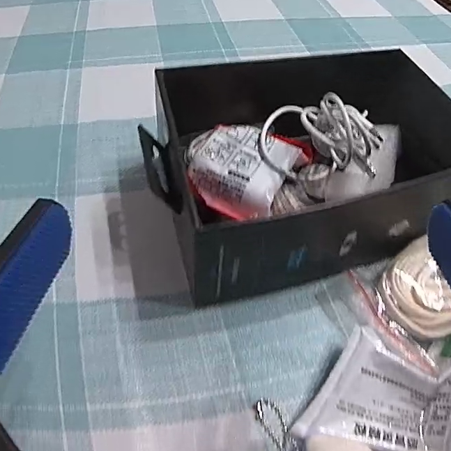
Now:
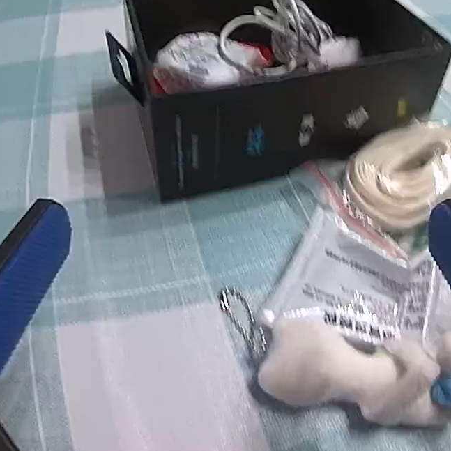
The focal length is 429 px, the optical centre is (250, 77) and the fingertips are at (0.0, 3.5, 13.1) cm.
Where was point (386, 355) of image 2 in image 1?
out of view
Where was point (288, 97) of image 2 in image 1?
[334, 219]
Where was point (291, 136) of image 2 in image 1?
[332, 249]
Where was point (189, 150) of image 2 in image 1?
[229, 268]
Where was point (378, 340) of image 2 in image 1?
[403, 448]
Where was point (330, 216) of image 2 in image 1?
[366, 332]
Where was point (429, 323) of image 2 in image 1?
[450, 428]
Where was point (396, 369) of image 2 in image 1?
out of view
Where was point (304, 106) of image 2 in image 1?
[349, 225]
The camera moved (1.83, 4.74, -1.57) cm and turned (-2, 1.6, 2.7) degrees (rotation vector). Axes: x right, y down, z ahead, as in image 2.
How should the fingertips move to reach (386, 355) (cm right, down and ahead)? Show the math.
In image 1: out of view, so can't triangulate
Depth by eye: about 14.0 cm
Right of the camera: about 5.5 cm
Down from the camera: about 11.2 cm
From the fingertips = (right, down, depth) - fingertips = (5.5, 11.2, 14.0) - (0.0, 3.5, 13.1) = (5.5, 7.7, 0.9) cm
Between the fingers? no
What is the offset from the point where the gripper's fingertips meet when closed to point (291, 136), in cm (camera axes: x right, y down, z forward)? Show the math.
In image 1: (332, 249)
Lens distortion: too large to triangulate
Depth by eye: about 22.1 cm
Right of the camera = (x - centre x) * depth / focal length = (291 - 250) * 22.1 / 429 = 2.1 cm
Down from the camera = (y - centre y) * depth / focal length = (136 - 77) * 22.1 / 429 = 3.0 cm
From the fingertips = (right, down, depth) - fingertips = (2.1, 3.0, 22.1) - (0.0, 3.5, 13.1) = (2.1, -0.5, 9.0) cm
Between the fingers? no
